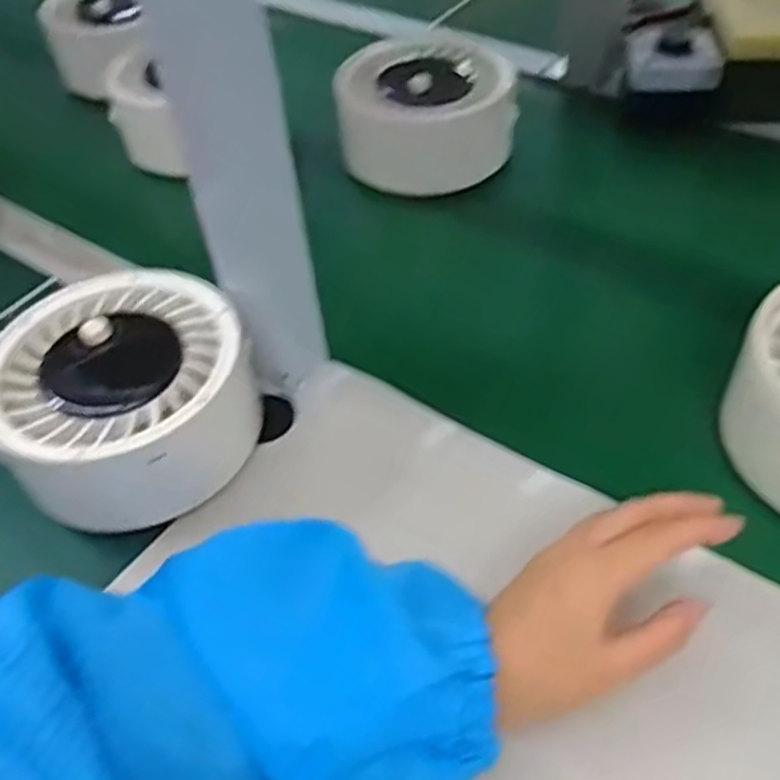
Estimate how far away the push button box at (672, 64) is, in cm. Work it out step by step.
Opposite edges: (624, 59), (724, 59)
True span ≈ 8.4 cm
Span in pixels = 724 − 624 = 100 px
Focal length ≈ 790 px
Depth = focal length × true span ÷ span in pixels = 790 × 8.4 ÷ 100 = 66.4 cm
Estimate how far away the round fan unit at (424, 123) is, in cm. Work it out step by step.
Opposite edges: (336, 113), (519, 113)
True span ≈ 15.3 cm
Span in pixels = 519 − 336 = 183 px
Depth = focal length × true span ÷ span in pixels = 790 × 15.3 ÷ 183 = 66.0 cm
